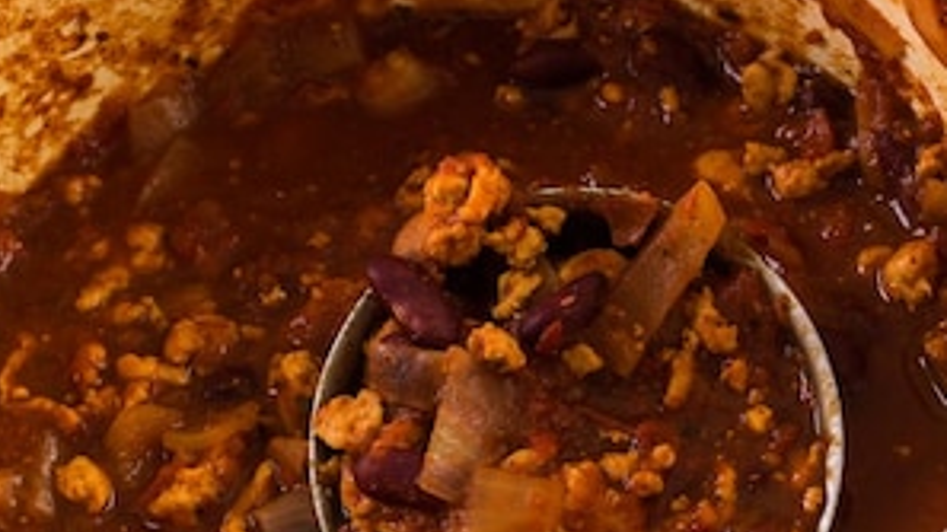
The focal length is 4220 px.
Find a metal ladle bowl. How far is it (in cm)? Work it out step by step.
Pixel: (728, 250)
Edges: (320, 383), (830, 364)
Size in the image = sqrt((830 - 320)**2 + (383 - 364)**2) = 510 px
Actual size ~ 8.7 cm
Depth = focal length * actual size / size in the image = 4220 * 8.7 / 510 = 72.0 cm
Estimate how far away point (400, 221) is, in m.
0.750
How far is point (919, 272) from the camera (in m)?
0.715
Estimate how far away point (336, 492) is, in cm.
70.9
